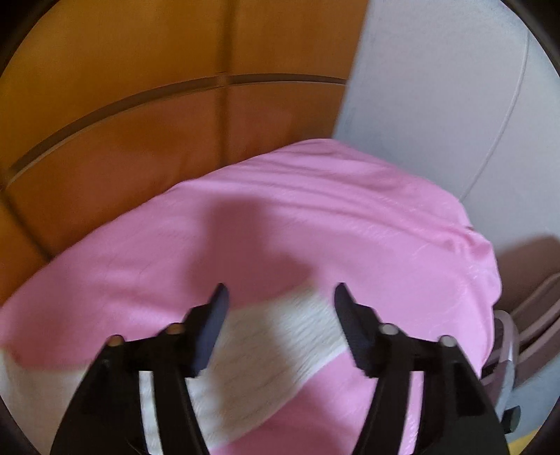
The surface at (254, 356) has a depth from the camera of 17.7cm.
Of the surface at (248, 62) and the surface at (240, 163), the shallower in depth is the surface at (248, 62).
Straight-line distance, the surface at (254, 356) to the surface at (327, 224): 19.3cm.
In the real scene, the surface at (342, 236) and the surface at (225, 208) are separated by 16.6cm, point to point.
